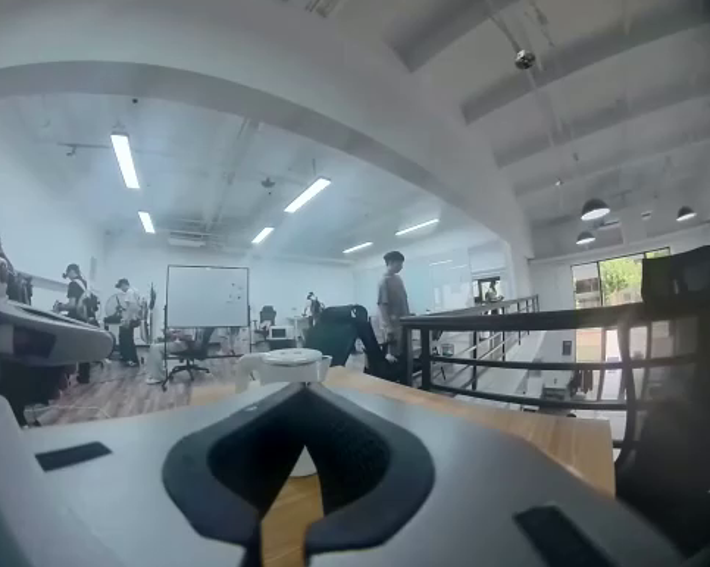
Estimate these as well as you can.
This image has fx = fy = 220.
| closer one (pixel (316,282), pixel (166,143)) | pixel (166,143) |
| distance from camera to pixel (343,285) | 772 cm |
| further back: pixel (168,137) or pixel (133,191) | pixel (133,191) |
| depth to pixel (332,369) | 126 cm |
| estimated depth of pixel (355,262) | 807 cm |
